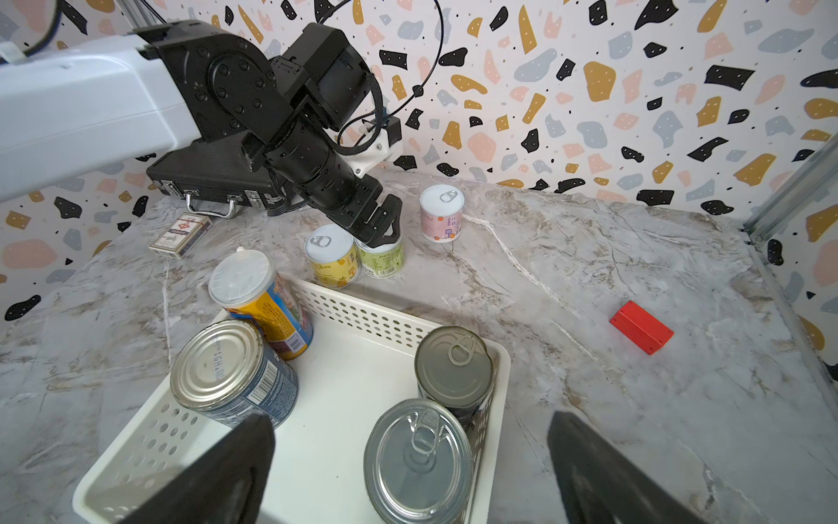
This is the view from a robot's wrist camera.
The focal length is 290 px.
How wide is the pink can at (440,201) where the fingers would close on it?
The real width of the pink can at (440,201) is roughly 6.7 cm.
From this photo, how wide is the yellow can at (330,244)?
Measured across, the yellow can at (330,244) comes to 7.0 cm.
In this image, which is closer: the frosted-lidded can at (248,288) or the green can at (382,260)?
When the frosted-lidded can at (248,288) and the green can at (382,260) are compared by distance to the camera, the closer is the frosted-lidded can.
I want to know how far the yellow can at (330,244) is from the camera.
From the lens, the yellow can at (330,244) is about 44.9 cm away.
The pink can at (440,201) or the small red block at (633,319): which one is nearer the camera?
From the camera's viewpoint, the closer of the pink can at (440,201) and the small red block at (633,319) is the small red block.
